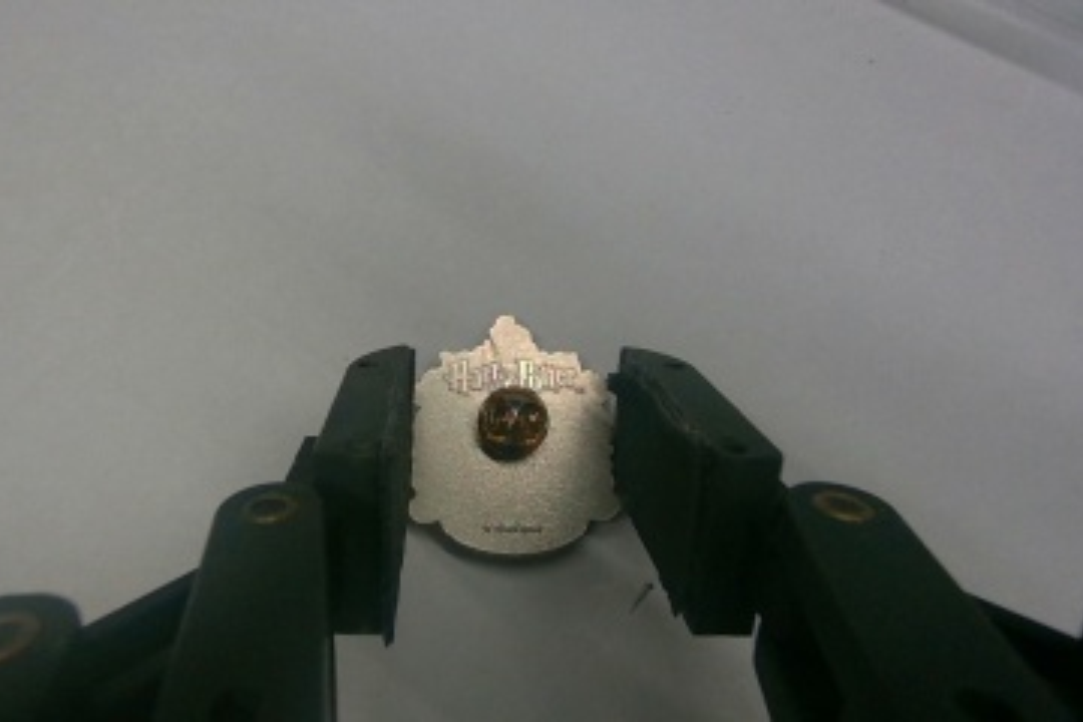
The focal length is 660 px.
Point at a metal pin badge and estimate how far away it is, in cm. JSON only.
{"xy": [512, 458], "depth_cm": 9.1}
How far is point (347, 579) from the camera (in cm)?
7.2
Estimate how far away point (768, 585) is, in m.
0.068
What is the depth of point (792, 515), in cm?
6.4
